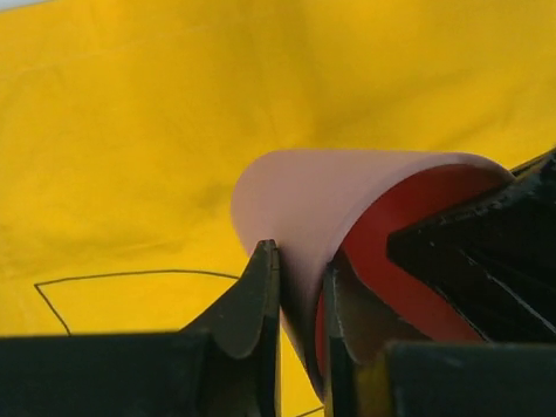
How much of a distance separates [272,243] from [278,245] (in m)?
0.015

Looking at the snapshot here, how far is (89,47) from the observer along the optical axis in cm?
33.0

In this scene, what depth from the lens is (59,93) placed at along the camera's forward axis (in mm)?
335

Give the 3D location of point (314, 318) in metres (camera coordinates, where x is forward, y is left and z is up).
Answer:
(0.120, -0.010, -0.028)

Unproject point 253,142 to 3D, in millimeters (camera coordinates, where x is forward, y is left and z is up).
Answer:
(346, 18, 50)

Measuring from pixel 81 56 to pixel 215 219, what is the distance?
15.3 centimetres

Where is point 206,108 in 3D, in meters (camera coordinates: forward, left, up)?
(0.341, 0.053, 0.075)

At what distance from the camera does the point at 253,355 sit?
0.064 meters

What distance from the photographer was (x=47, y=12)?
325 millimetres

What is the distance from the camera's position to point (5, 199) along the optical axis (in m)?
0.348

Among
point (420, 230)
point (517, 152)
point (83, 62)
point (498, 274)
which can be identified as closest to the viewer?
point (498, 274)

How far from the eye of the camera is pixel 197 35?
33.1 centimetres

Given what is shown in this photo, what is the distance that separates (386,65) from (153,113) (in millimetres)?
178

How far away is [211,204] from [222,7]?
14.5 cm

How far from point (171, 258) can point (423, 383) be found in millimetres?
340

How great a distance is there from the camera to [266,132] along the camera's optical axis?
0.345 m

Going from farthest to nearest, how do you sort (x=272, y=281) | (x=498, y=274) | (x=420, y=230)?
(x=420, y=230), (x=498, y=274), (x=272, y=281)

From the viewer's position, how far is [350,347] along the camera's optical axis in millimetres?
67

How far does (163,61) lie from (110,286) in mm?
176

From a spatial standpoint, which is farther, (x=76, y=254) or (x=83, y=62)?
(x=76, y=254)

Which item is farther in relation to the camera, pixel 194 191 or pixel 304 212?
pixel 194 191

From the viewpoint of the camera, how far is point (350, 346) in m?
0.068

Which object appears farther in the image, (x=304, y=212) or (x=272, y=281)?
(x=304, y=212)
